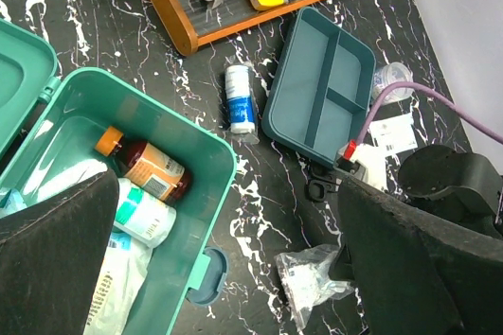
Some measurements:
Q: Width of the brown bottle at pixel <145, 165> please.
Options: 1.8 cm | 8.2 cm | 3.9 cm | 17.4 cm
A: 3.9 cm
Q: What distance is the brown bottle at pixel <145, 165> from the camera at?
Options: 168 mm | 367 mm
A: 367 mm
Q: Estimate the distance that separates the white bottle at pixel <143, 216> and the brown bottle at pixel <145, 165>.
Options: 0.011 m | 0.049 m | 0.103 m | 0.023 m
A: 0.049 m
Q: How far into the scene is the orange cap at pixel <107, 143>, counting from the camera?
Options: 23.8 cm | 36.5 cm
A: 36.5 cm
